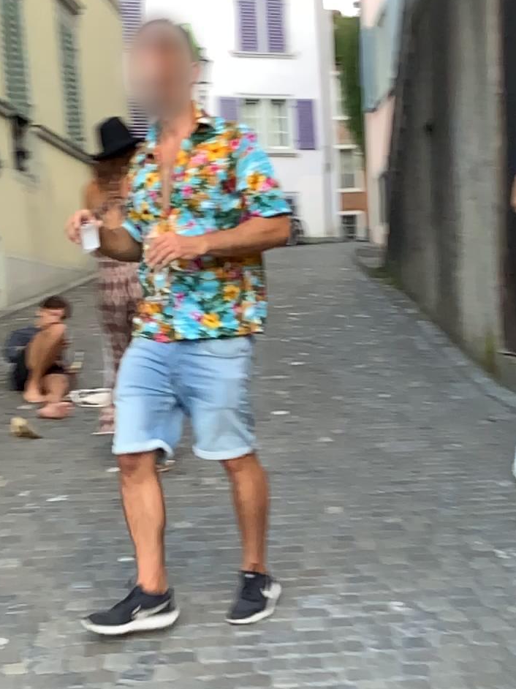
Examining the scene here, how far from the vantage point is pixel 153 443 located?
11.5 ft

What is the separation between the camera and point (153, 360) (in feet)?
11.6

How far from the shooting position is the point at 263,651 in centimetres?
338

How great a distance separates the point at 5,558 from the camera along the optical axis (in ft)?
14.0

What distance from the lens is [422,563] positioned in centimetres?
412
